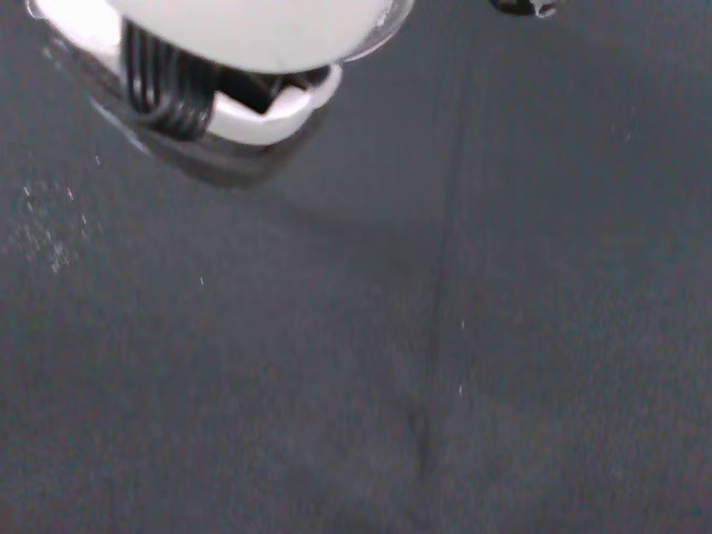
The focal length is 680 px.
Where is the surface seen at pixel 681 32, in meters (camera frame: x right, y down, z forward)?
(0.244, -0.179, 0.520)

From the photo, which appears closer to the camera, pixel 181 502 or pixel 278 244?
pixel 181 502

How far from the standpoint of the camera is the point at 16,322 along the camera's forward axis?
0.720 ft

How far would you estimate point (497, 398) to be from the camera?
9.86 inches

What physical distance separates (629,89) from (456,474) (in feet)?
1.020

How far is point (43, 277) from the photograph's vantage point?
0.763 feet

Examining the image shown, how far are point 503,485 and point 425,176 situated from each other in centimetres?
15.2

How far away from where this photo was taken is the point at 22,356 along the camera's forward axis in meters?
0.213

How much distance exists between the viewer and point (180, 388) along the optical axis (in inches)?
8.64

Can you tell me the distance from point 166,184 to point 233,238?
0.037 m

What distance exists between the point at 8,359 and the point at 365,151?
0.179 metres

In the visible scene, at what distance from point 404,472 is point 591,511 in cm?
6.6

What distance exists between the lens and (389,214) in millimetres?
300

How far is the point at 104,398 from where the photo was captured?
21.1cm

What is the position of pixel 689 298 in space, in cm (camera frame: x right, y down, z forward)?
(15.3, 1.4, 31.8)

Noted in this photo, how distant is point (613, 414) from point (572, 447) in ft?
0.089

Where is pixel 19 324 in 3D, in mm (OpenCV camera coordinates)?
(-108, 18, 219)

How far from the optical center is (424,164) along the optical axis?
12.99 inches

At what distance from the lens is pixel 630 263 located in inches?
12.71
